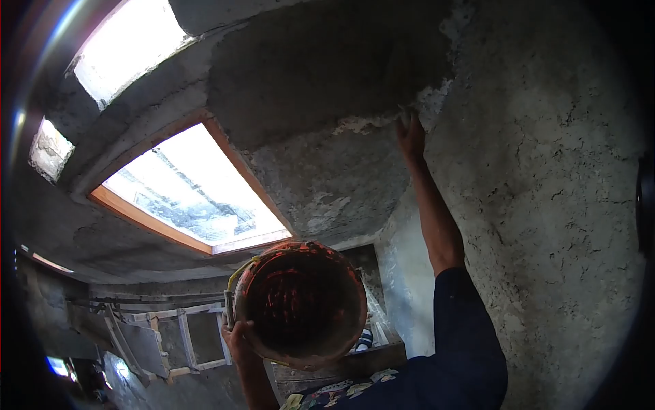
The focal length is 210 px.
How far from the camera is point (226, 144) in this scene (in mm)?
534

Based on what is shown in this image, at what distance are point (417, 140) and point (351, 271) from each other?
1.172 ft

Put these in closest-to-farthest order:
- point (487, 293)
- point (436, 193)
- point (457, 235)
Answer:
point (457, 235) < point (436, 193) < point (487, 293)

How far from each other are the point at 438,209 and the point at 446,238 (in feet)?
0.232

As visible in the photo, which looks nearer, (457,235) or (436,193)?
(457,235)

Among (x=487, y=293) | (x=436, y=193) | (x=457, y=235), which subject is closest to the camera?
(x=457, y=235)

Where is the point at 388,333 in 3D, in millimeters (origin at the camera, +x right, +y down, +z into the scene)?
(169, 379, 521)

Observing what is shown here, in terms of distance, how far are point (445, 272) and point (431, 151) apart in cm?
58.5

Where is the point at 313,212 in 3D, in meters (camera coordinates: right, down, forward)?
(-0.093, 0.042, 1.124)

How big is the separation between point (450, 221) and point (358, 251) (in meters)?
2.058

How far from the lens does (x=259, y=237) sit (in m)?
1.503

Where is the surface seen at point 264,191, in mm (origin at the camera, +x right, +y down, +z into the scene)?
(-267, -55, 821)

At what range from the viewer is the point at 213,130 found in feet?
1.559

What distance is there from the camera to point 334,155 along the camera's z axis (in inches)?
28.48

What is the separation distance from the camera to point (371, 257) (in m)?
2.322

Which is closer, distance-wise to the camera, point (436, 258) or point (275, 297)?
point (436, 258)

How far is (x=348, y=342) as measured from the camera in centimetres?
40.3

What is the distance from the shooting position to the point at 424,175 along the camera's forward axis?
46.6cm

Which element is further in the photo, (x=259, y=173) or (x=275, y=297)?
(x=259, y=173)

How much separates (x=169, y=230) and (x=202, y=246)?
322 mm

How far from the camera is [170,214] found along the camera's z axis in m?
0.878

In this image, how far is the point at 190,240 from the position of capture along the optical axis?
3.712 ft

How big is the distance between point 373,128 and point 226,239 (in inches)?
50.13
